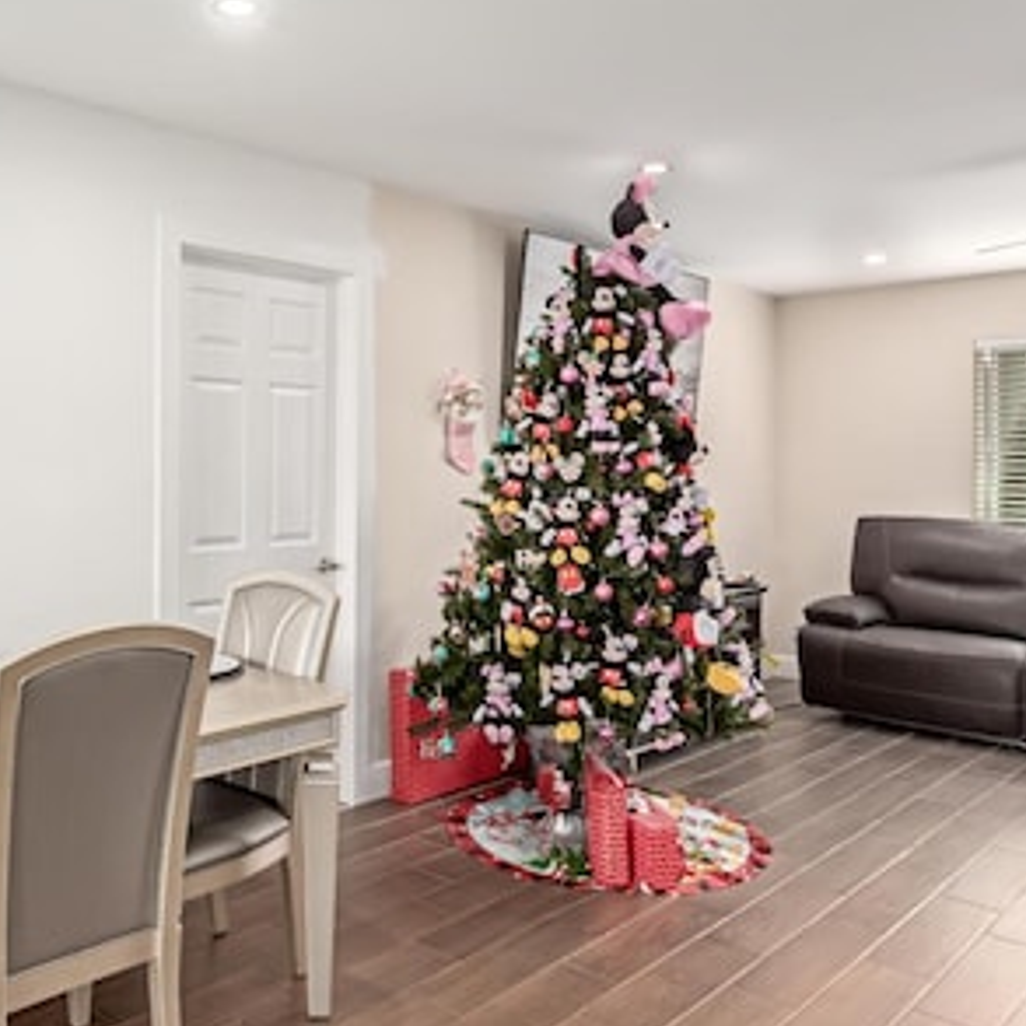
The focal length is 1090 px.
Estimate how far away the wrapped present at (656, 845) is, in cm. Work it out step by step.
Opposite edges: (647, 796), (656, 893)
Real span ≈ 31.1 cm
Span in the image = √((656 − 647)² + (893 − 796)²) = 97 px
Depth = focal length × real span ÷ span in the image = 1090 × 31.1 ÷ 97 = 349.5 cm
